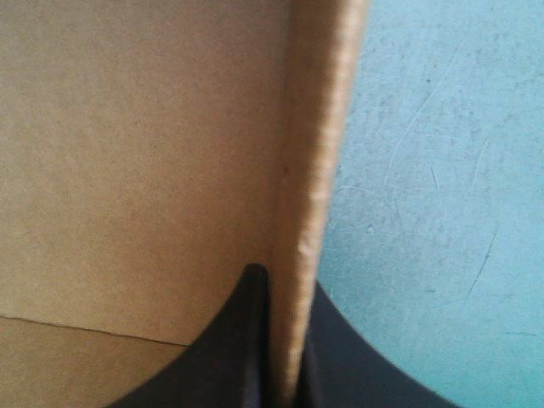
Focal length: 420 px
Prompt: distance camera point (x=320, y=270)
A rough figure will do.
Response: 10 inches.

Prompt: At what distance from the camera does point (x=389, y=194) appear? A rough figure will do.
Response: 10 inches.

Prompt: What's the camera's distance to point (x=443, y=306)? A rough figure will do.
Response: 10 inches.

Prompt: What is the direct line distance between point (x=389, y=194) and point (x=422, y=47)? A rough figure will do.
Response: 4 inches.

